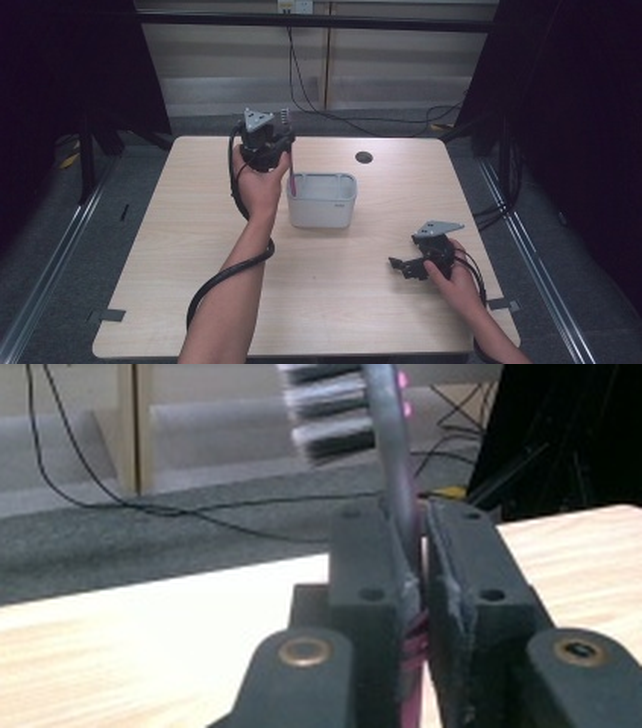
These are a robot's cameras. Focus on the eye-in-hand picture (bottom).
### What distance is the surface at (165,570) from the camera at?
I'd estimate 1.43 metres.

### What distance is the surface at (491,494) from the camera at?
I'd estimate 1.46 metres.

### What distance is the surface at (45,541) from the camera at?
I'd estimate 1.45 metres.

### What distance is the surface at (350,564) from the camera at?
I'd estimate 0.09 metres.

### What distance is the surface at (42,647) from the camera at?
I'd estimate 0.36 metres.

